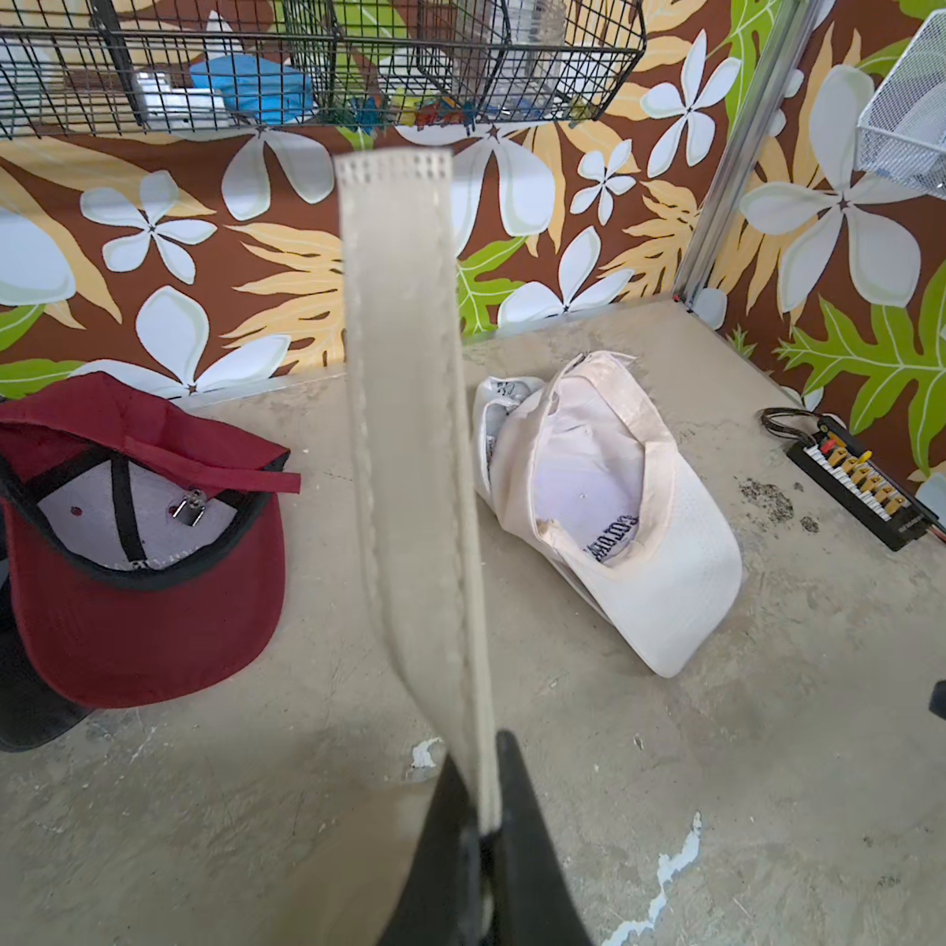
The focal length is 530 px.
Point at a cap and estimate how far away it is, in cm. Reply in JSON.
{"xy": [174, 500], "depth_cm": 46.8}
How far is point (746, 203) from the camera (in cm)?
75.3
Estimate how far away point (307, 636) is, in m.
0.409
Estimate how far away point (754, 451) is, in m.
0.607
